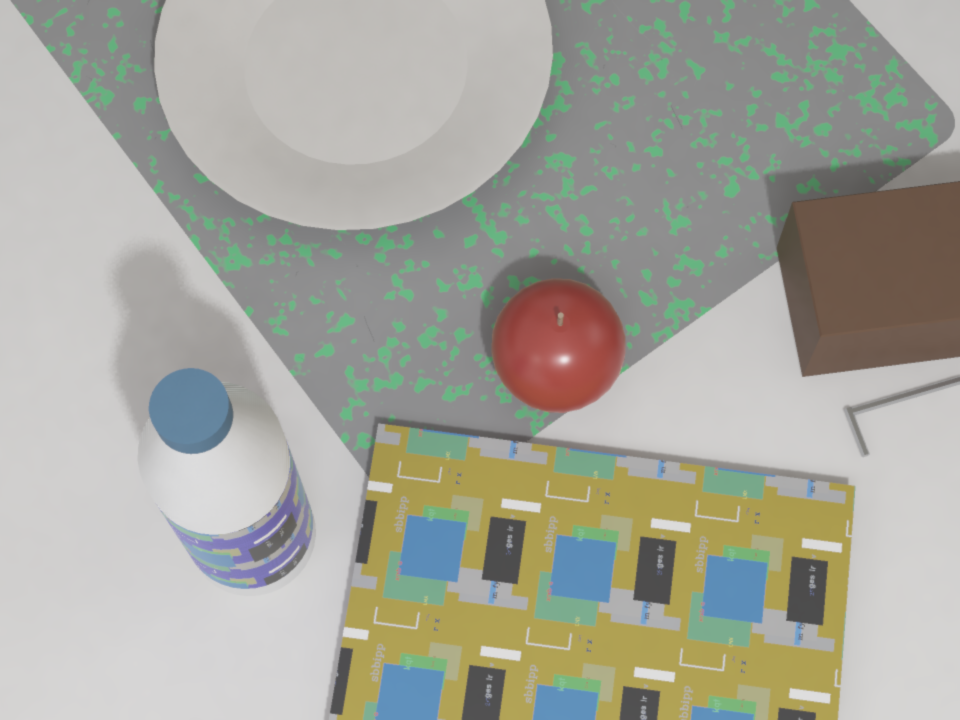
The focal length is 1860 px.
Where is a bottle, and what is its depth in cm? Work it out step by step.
Pixel: (226, 482)
Edges: (158, 507), (291, 454)
Apparent span = sqrt((291 - 158)^2 + (507 - 454)^2) = 143 px
Real span: about 5.7 cm
Depth = focal length * real span / apparent span = 1860 * 5.7 / 143 = 74.1 cm
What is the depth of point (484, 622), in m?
0.85
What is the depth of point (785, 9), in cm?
96.6
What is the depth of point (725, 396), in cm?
89.5
